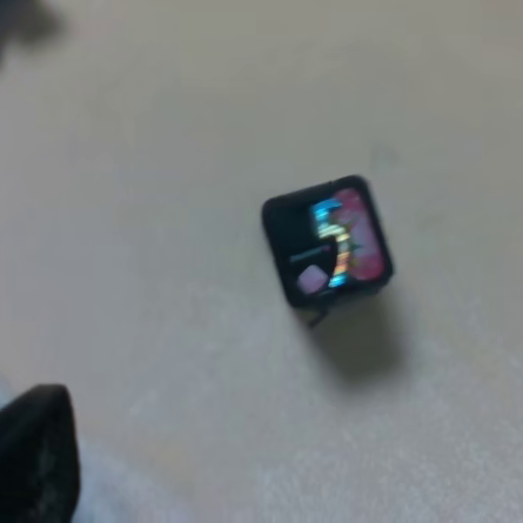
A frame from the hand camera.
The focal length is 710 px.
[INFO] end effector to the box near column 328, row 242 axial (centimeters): 14
